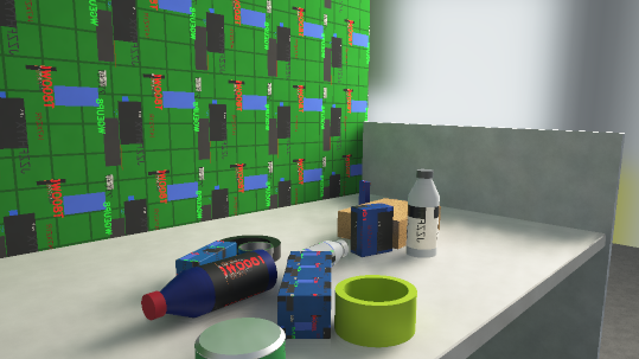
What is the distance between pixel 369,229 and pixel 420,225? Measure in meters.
0.09 m
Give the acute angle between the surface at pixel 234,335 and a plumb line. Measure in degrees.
90°
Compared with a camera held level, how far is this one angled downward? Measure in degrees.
8°
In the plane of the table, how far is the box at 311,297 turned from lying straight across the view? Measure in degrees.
88°
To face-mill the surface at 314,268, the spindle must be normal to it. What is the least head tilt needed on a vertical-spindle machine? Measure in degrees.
0°
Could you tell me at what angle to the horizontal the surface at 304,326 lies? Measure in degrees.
90°
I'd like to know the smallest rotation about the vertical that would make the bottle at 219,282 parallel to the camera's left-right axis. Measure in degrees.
48°
